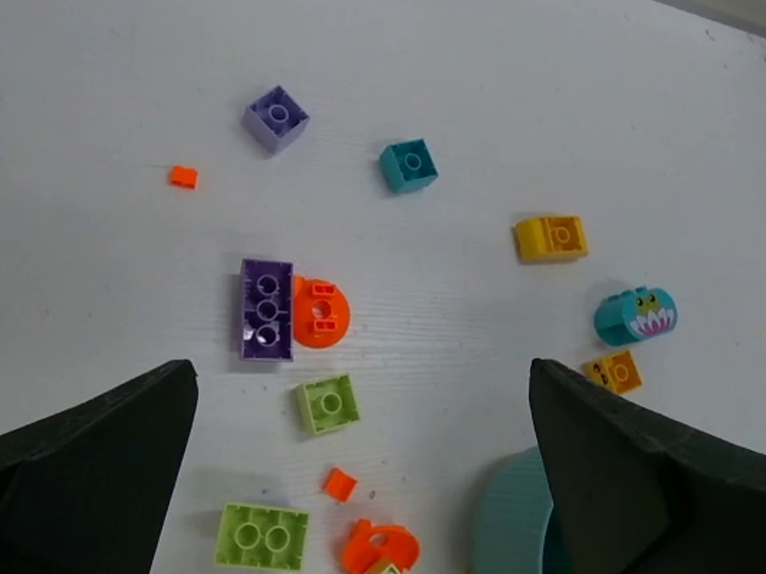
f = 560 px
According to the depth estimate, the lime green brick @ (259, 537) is 30cm from the camera.
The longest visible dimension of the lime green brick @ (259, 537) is 5cm.
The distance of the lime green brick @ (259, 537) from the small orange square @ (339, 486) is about 7cm.
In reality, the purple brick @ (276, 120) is 3cm wide.
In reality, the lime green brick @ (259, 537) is 3cm wide.
